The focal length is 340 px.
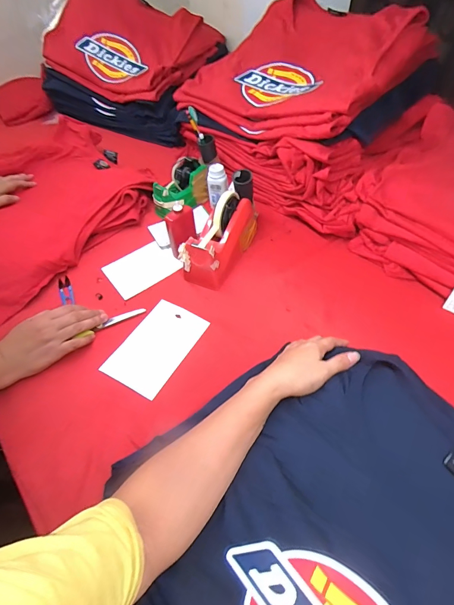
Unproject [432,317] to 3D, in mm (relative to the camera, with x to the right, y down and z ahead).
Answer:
(354, 26, 582)

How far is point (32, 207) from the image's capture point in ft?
2.481

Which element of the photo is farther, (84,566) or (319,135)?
(319,135)

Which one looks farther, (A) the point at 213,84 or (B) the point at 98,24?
(B) the point at 98,24

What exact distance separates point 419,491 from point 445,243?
1.350 feet

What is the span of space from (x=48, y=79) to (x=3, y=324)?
0.959 metres

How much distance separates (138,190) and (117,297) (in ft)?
0.903

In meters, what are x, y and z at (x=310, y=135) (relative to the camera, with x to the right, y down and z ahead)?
(0.156, -0.311, 0.633)

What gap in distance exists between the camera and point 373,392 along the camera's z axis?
0.398 meters

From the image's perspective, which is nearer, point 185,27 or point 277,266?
point 277,266

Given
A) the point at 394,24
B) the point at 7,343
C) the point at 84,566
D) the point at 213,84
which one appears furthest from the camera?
the point at 213,84

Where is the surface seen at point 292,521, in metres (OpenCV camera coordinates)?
(0.065, 0.219, 0.338)

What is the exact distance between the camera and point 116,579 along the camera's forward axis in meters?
0.249

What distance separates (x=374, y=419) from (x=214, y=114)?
0.765m

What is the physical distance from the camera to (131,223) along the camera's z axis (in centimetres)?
75.1

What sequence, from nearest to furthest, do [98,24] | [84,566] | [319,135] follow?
[84,566], [319,135], [98,24]

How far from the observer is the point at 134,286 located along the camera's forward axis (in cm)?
64.5

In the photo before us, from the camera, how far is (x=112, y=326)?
0.594m

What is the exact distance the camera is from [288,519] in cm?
34.0

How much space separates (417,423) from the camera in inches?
14.44

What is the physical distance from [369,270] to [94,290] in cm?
52.4

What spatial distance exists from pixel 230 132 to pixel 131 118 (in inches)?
17.27

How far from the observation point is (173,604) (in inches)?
12.58
